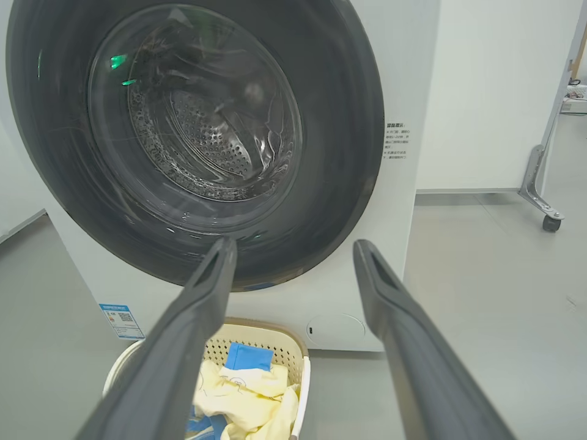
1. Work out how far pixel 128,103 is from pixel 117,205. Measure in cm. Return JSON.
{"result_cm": 13.5}
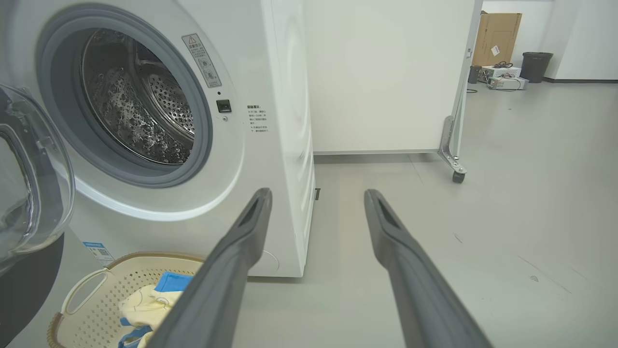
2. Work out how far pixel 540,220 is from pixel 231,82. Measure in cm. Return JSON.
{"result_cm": 91.3}
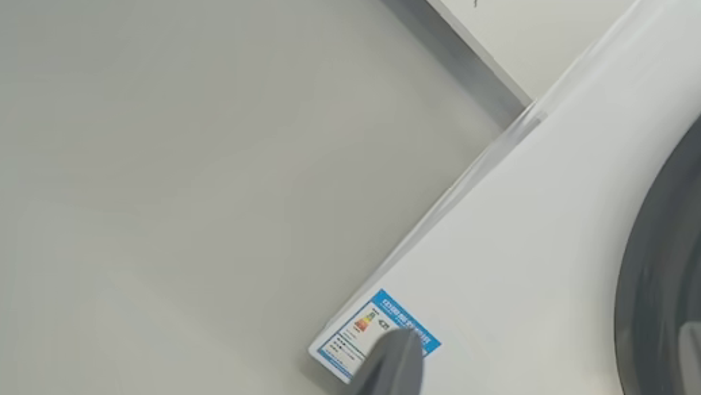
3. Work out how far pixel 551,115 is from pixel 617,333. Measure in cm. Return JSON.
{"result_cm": 13.9}
